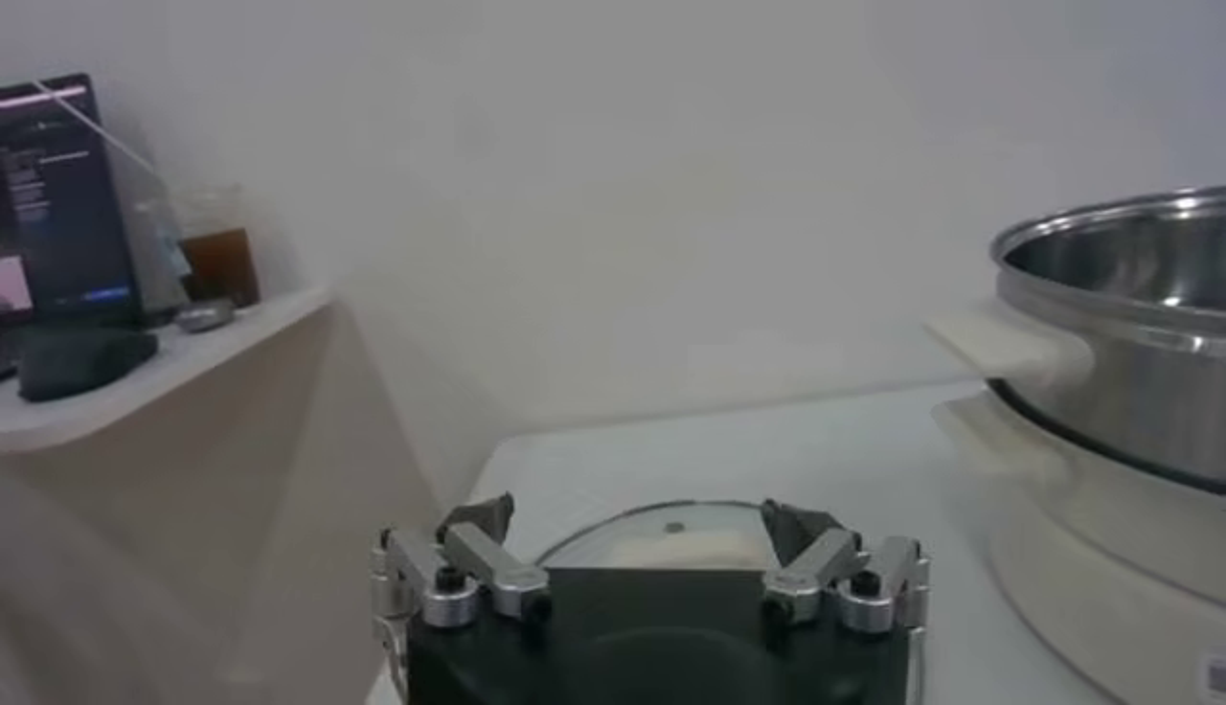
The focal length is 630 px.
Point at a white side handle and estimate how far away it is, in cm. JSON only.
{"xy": [1006, 343], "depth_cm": 30.4}
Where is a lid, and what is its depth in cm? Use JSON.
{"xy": [679, 535], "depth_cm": 50.7}
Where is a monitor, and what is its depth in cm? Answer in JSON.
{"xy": [66, 257], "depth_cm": 67.7}
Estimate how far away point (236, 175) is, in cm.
69.0
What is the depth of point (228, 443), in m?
0.794
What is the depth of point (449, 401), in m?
0.751
